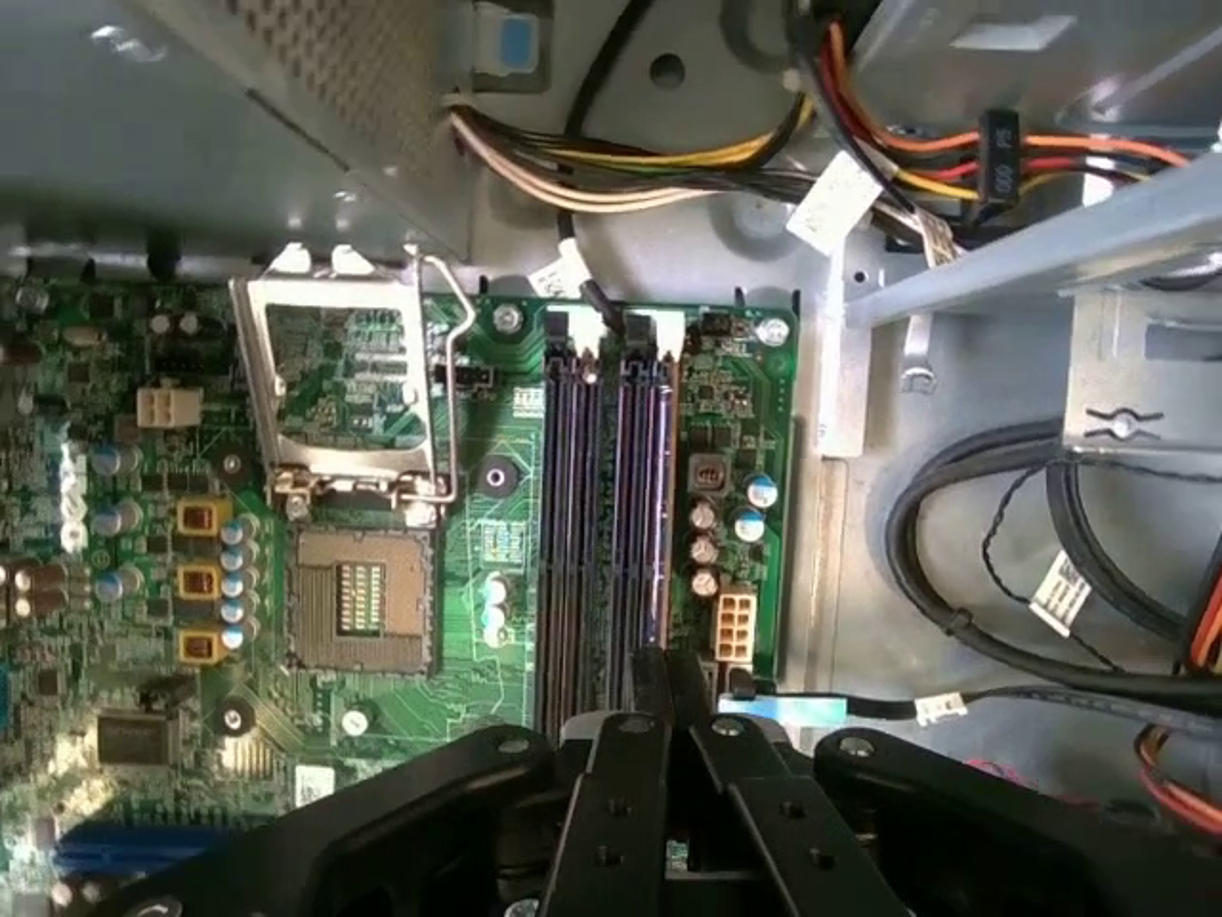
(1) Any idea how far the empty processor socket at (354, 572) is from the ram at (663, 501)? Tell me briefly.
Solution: ~9.1 centimetres
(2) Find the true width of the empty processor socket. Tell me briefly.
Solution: Looks like 3.8 centimetres.
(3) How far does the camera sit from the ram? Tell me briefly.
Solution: Estimated at 19.6 centimetres.
